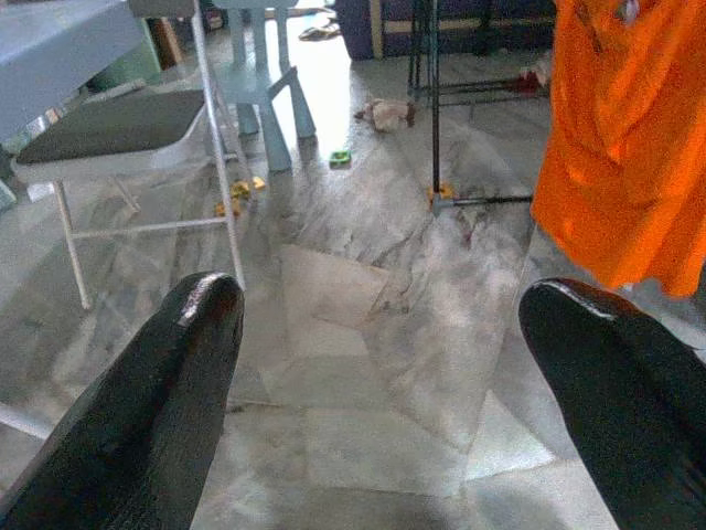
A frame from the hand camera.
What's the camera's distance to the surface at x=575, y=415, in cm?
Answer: 8.5cm.
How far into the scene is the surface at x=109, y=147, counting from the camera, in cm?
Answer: 87.6cm.
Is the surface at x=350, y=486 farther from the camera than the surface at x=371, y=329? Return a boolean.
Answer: False
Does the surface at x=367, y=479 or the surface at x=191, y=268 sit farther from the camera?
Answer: The surface at x=191, y=268.
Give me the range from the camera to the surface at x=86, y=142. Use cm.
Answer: 90.3cm.
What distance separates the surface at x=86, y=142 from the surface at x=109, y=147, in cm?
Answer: 7.0cm.
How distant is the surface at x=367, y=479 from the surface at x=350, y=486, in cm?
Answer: 3.3cm.
